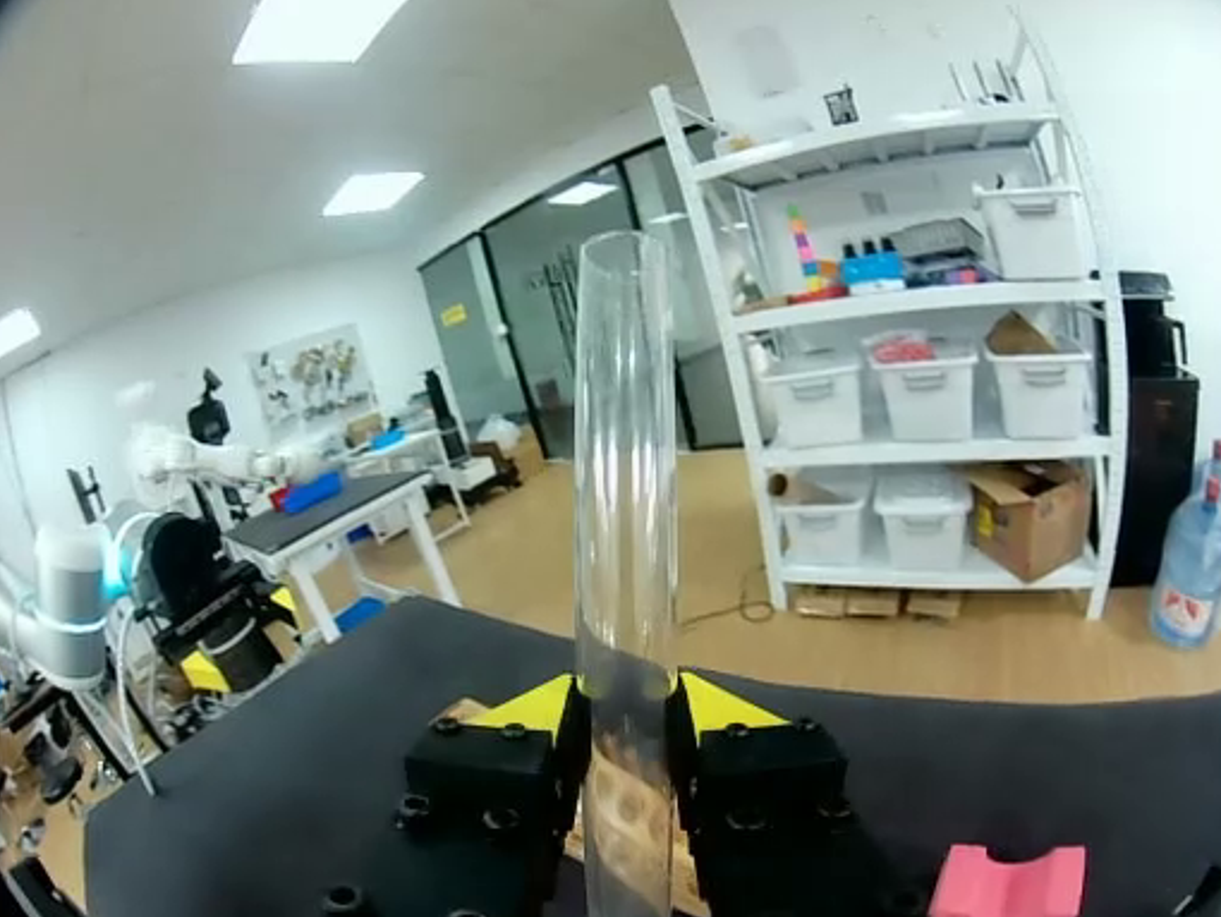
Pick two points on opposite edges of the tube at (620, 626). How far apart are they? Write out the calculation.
True span ≈ 1.9 cm
Opposite edges: (578, 626), (673, 626)
Span in the image = 673 − 578 = 95 px
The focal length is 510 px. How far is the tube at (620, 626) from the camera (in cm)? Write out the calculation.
Distance = focal length × true span ÷ span in the image = 510 × 1.9 ÷ 95 = 10.2 cm
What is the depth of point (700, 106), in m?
2.498
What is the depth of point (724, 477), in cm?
303.6
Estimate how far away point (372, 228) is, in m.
3.635
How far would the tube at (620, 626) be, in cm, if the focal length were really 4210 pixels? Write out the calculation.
Distance = focal length × true span ÷ span in the image = 4210 × 1.9 ÷ 95 = 84.2 cm
